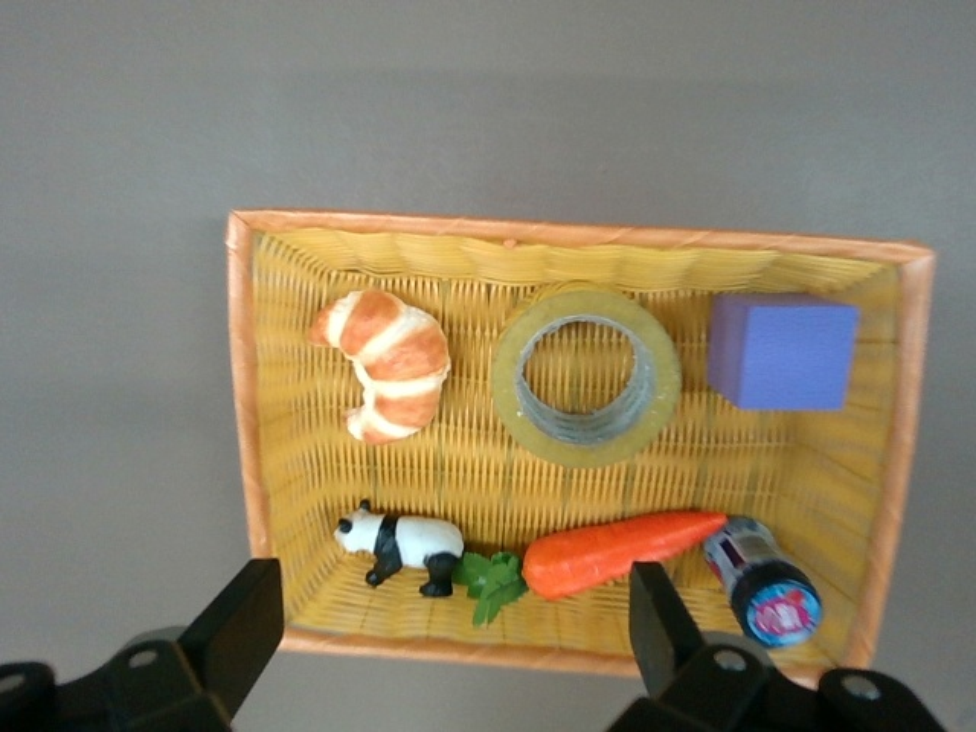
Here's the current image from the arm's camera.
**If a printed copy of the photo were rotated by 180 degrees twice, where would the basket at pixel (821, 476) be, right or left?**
right

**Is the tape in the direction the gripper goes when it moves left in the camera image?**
no

